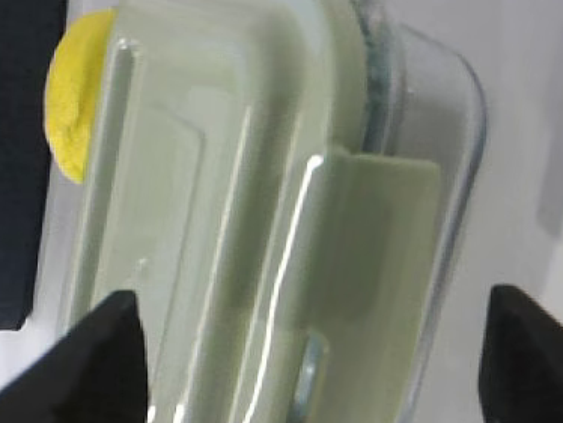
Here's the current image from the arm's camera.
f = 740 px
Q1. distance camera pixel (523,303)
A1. 10.9 cm

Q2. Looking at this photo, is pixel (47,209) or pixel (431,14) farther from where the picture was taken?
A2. pixel (47,209)

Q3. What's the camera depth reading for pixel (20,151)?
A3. 39.3 cm

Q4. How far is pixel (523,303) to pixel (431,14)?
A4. 9.9 cm

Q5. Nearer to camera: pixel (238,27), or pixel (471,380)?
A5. pixel (238,27)

